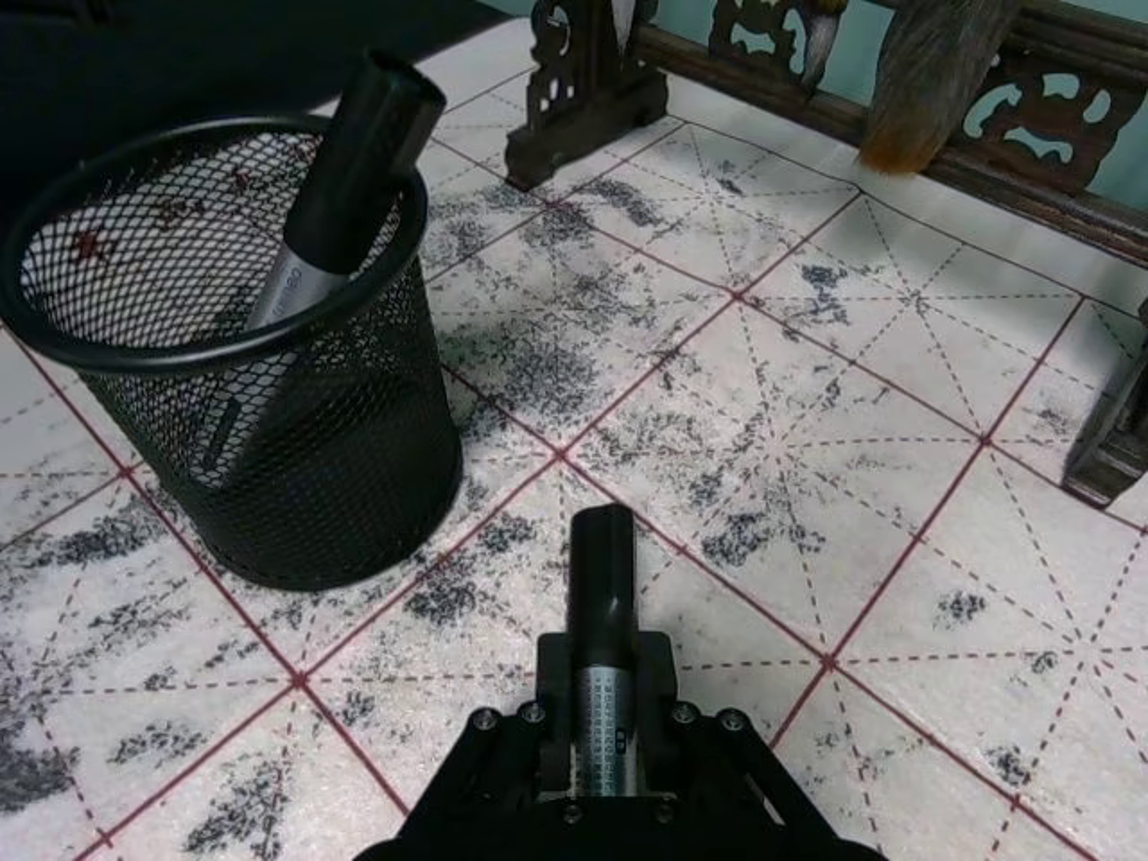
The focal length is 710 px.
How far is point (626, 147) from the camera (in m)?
0.346
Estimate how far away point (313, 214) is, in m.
0.151
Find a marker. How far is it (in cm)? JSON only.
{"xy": [605, 612], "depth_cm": 16.2}
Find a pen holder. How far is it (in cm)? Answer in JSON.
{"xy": [307, 467], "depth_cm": 16.7}
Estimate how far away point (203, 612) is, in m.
0.198
